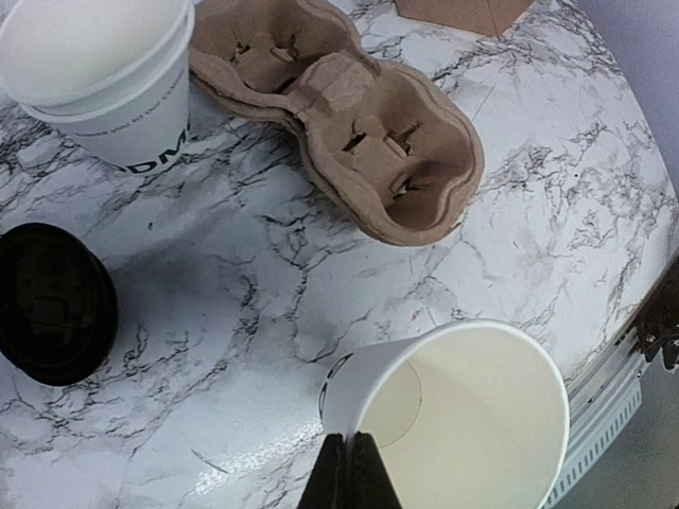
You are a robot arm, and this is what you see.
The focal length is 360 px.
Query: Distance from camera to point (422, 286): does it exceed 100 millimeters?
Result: Yep
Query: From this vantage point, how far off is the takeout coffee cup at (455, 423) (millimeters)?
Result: The depth of the takeout coffee cup at (455, 423) is 157 millimeters.
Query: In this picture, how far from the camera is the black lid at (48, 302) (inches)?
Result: The black lid at (48, 302) lies at roughly 6.6 inches from the camera.
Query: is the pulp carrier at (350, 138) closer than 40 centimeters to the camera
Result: Yep
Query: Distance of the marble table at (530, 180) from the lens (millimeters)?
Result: The distance from the camera to the marble table at (530, 180) is 296 millimeters.
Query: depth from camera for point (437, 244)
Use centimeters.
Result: Point (437, 244) lies at roughly 26.0 centimeters from the camera.
